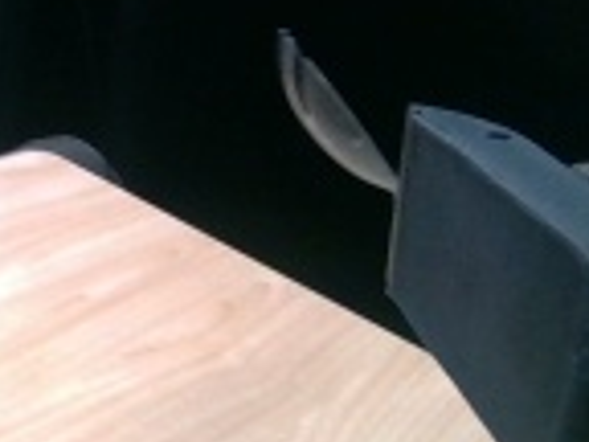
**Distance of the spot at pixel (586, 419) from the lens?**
~8.3 centimetres

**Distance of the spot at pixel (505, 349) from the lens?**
~9.2 centimetres

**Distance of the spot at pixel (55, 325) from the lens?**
~51.7 centimetres

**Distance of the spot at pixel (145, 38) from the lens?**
~159.1 centimetres

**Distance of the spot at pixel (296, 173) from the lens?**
~148.3 centimetres

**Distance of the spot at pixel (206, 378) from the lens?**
~51.7 centimetres

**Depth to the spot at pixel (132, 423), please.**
~46.5 centimetres

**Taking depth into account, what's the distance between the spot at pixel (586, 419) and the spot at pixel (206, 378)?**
~44.6 centimetres

